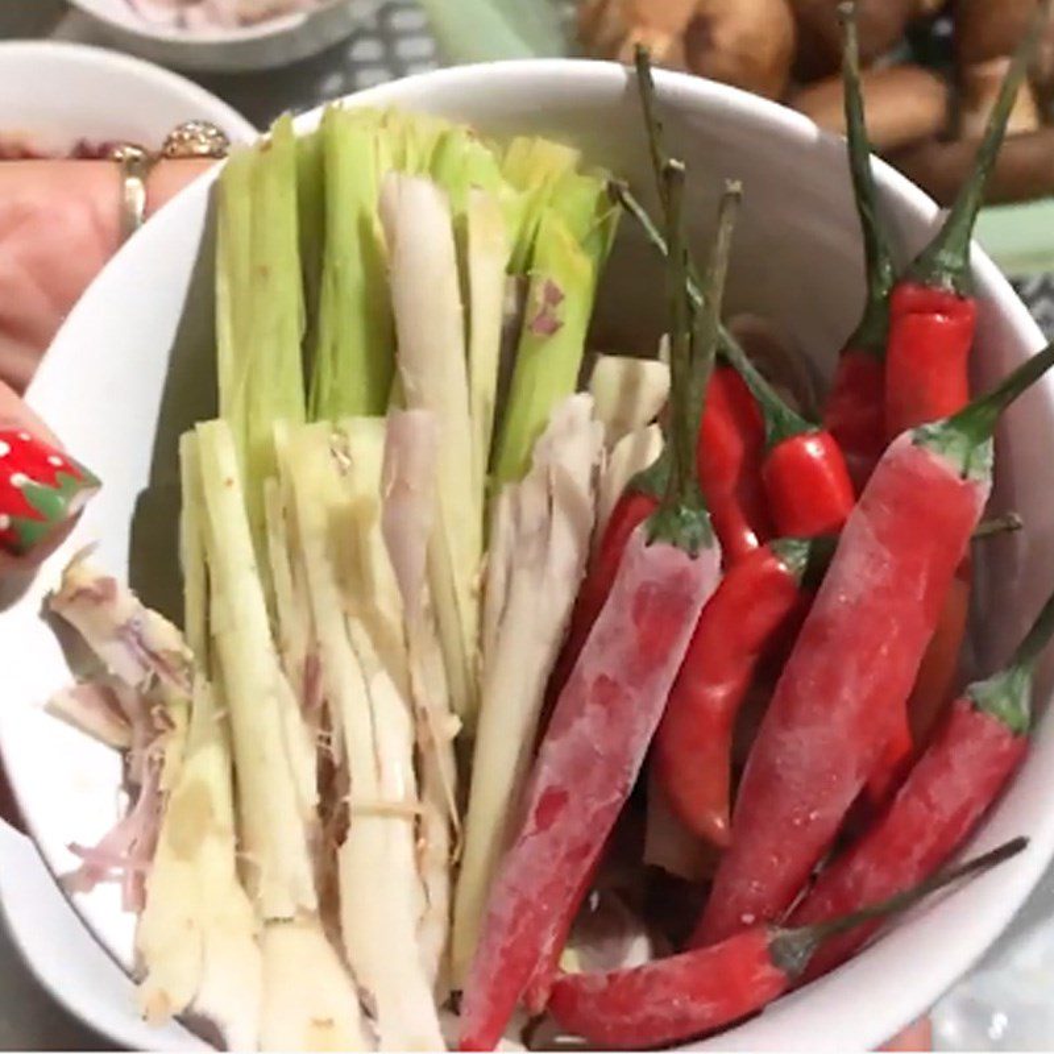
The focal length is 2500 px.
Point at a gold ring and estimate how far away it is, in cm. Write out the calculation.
Pixel: (195, 141)
Endpoints: (165, 142), (229, 141)
Size in pixels = √((229 − 165)² + (142 − 141)²) = 64 px
Physical size ≈ 1.4 cm
Distance from the camera = focal length × physical size ÷ size in pixels = 2500 × 1.4 ÷ 64 = 54.7 cm
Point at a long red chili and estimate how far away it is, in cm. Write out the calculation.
Pixel: (720, 976)
Endpoints: (565, 1028), (1024, 846)
Size in pixels = √((1024 − 565)² + (1028 − 846)²) = 494 px
Physical size ≈ 8.0 cm
Distance from the camera = focal length × physical size ÷ size in pixels = 2500 × 8.0 ÷ 494 = 40.5 cm
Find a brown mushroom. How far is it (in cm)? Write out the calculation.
Pixel: (884, 104)
Endpoints: (791, 103), (947, 106)
Size in pixels = √((947 − 791)² + (106 − 103)²) = 156 px
Physical size ≈ 3.3 cm
Distance from the camera = focal length × physical size ÷ size in pixels = 2500 × 3.3 ÷ 156 = 52.9 cm
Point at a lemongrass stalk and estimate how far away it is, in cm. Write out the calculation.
Pixel: (525, 639)
Endpoints: (457, 979), (580, 394)
Size in pixels = √((580 − 457)² + (979 − 394)²) = 598 px
Physical size ≈ 10.1 cm
Distance from the camera = focal length × physical size ÷ size in pixels = 2500 × 10.1 ÷ 598 = 42.2 cm
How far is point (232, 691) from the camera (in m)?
0.426
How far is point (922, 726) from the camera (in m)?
0.417
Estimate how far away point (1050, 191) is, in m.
0.502
